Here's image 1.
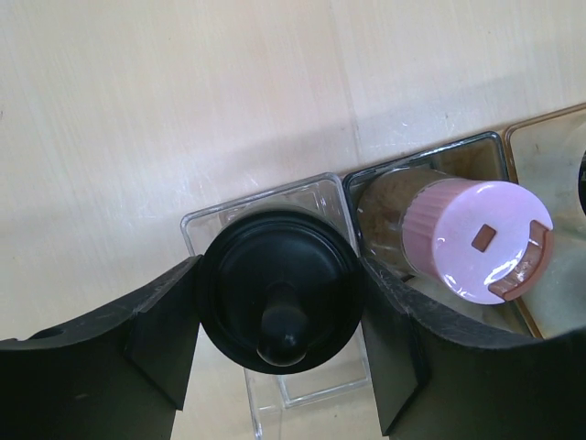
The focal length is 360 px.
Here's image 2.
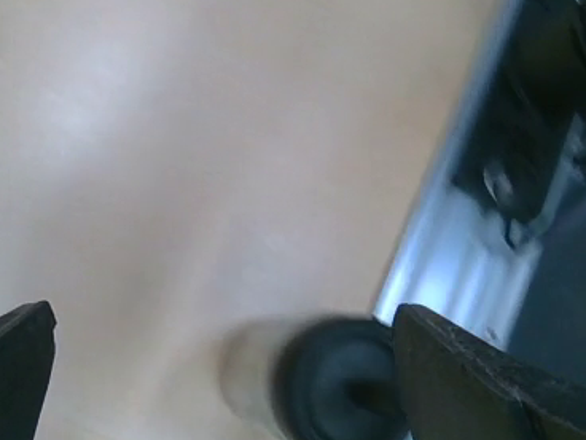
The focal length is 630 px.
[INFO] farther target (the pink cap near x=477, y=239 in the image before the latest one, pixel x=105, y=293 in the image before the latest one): pixel x=105, y=293 in the image before the latest one
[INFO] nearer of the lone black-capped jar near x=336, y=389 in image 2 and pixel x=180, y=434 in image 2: lone black-capped jar near x=336, y=389 in image 2
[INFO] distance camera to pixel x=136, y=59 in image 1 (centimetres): 22.2
